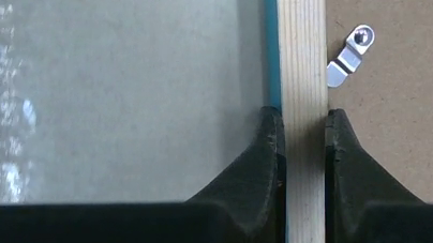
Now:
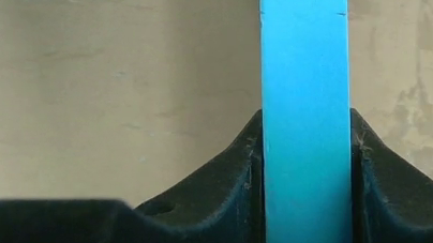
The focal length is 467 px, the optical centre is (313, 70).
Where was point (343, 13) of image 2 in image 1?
moved
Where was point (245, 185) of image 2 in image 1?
on the gripper
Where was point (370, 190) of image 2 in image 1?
on the gripper
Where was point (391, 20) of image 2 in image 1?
out of view
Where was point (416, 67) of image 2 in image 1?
out of view
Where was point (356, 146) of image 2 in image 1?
on the gripper
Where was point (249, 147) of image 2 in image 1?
on the gripper
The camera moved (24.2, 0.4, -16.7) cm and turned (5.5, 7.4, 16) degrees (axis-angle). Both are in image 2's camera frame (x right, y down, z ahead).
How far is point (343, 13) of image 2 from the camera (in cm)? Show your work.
Match in image 1: it moved, so can't triangulate
Depth by eye: about 11.4 cm
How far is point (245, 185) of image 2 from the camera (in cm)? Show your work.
Match in image 1: it moves with the camera, so can't triangulate
Depth by eye: about 8.8 cm
